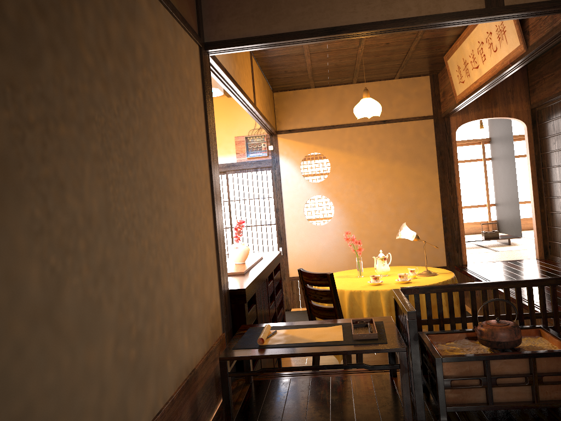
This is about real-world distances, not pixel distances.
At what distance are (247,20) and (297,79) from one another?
337 centimetres

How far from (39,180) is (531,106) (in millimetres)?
6642

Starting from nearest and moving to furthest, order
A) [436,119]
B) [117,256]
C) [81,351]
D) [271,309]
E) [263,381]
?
[81,351], [117,256], [263,381], [271,309], [436,119]

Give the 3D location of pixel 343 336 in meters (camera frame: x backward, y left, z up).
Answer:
(-2.46, -0.32, -0.71)

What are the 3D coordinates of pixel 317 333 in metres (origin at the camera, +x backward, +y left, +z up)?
(-2.57, -0.20, -0.72)

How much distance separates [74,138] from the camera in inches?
53.4

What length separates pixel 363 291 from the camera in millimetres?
4075

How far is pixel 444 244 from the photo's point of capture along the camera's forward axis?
6.57 meters

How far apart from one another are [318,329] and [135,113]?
1.52 metres

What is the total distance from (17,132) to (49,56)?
0.88ft

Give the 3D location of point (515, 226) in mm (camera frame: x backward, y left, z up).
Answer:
(-9516, -4600, -581)

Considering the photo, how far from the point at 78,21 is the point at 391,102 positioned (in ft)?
18.6

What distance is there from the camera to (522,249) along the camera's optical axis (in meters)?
7.55

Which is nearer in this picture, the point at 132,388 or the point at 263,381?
the point at 132,388

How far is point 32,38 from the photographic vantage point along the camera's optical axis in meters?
1.20

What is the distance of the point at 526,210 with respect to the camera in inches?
575

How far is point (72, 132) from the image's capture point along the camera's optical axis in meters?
1.35

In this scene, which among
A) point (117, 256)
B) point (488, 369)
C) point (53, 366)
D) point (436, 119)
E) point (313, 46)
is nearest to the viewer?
point (53, 366)

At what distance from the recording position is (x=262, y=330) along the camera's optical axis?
259cm

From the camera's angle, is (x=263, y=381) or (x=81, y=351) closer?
(x=81, y=351)

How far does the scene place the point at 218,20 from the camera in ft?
9.66

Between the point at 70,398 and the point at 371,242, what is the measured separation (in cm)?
573

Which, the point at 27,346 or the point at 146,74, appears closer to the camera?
the point at 27,346
